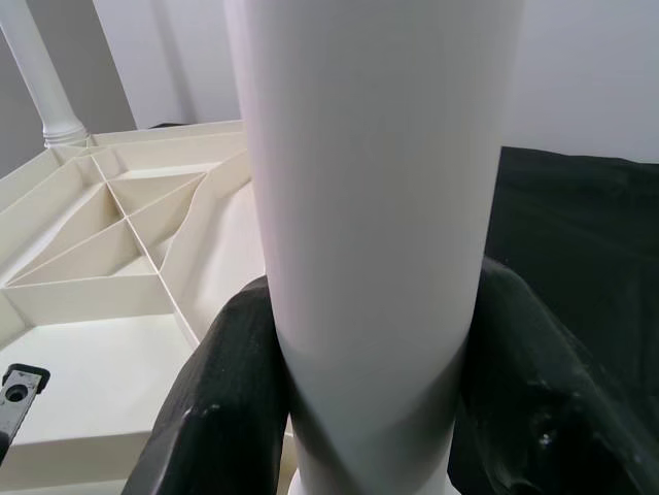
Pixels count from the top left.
<question>Is the spot at column 423, row 400 out past 1.4 inches from the camera?</question>
<answer>yes</answer>
<question>Can you tell how far the spot at column 427, row 365 is from the camera? Tell me briefly.</question>
<answer>Somewhere near 2.5 inches.</answer>
<question>What distance separates the spot at column 267, row 334 from the spot at column 427, row 365? Tell me briefly.</question>
<answer>Roughly 1.0 inches in a straight line.</answer>
